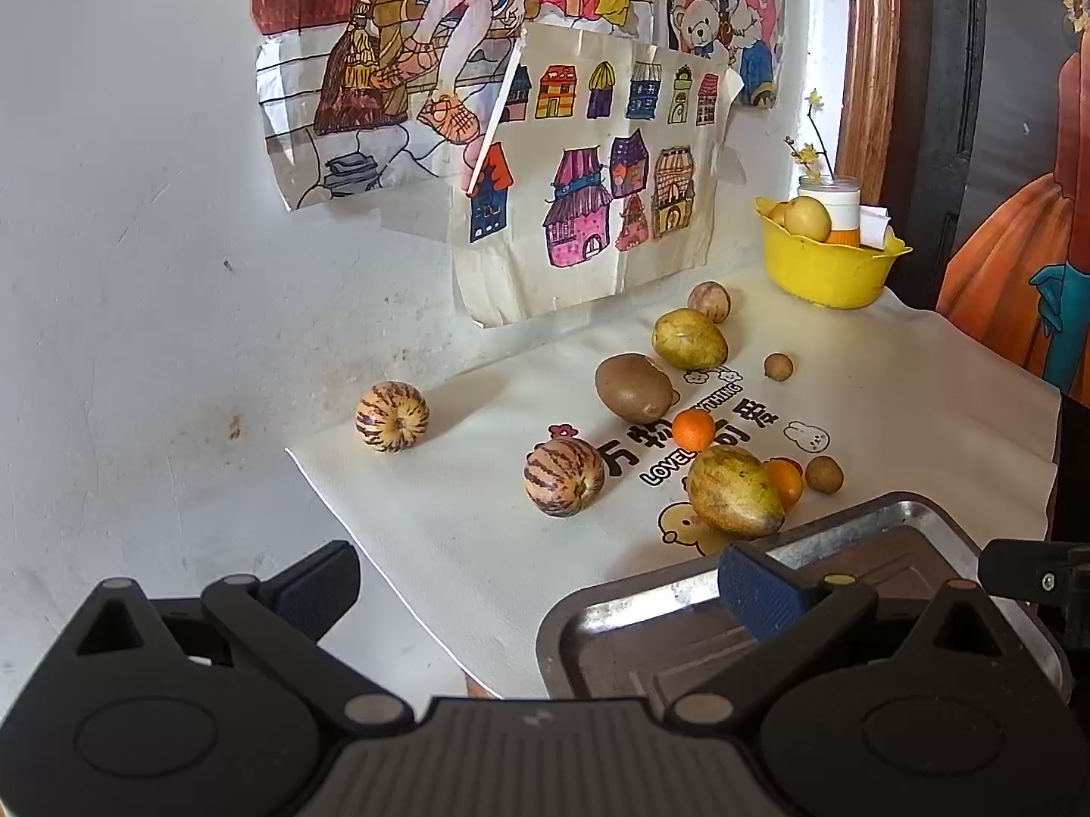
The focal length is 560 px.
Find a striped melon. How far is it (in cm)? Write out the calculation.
Pixel: (564, 471)
Endpoints: (524, 477), (604, 477)
Apparent span = 604 − 524 = 80 px
Real span ≈ 5.1 cm
Depth = focal length × real span ÷ apparent span = 560 × 5.1 ÷ 80 = 35.7 cm
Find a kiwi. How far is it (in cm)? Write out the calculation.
Pixel: (632, 385)
Endpoints: (604, 361), (663, 415)
Apparent span = √((663 − 604)² + (415 − 361)²) = 80 px
Real span ≈ 6.2 cm
Depth = focal length × real span ÷ apparent span = 560 × 6.2 ÷ 80 = 43.4 cm
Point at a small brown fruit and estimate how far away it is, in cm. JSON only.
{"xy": [826, 478], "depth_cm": 36.9}
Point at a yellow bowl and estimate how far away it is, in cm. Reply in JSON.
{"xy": [834, 275], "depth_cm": 59.5}
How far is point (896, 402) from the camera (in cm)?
47.7
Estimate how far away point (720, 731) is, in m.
0.055
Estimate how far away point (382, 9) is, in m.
0.296
